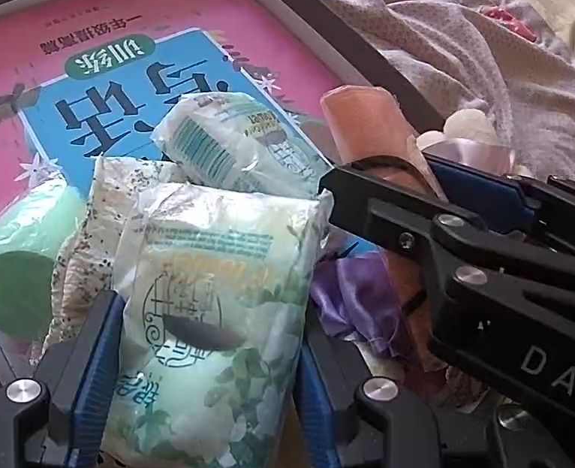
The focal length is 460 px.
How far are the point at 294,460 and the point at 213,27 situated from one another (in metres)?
0.227

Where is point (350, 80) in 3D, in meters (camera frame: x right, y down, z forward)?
(0.038, -0.086, 0.251)

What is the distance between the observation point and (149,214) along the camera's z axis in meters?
0.115

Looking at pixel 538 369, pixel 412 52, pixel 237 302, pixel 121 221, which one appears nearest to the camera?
pixel 538 369

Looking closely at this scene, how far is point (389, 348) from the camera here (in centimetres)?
14.4

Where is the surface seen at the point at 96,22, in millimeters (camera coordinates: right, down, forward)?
(-104, -118, 221)

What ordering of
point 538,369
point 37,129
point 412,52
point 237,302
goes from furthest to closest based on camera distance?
point 412,52 > point 37,129 > point 237,302 > point 538,369

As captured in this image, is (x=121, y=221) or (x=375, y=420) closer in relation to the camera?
(x=375, y=420)

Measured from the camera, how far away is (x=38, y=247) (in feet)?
0.404

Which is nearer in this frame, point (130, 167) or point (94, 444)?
point (94, 444)

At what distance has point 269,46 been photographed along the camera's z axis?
0.251 meters

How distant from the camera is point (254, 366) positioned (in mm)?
101

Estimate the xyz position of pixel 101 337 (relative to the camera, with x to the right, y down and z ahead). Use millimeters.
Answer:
(-41, 24, 96)

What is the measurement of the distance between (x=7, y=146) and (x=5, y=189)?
23mm

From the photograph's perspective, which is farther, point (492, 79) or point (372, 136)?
point (492, 79)

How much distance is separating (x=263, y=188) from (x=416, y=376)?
8.2 cm

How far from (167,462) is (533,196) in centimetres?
14.4

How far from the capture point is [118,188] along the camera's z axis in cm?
12.9

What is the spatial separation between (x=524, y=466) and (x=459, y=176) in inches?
4.50

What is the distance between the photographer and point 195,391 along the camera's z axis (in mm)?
100

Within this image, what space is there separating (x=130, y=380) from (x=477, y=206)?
0.420ft

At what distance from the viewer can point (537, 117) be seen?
0.310 meters

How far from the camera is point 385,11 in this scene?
269 mm
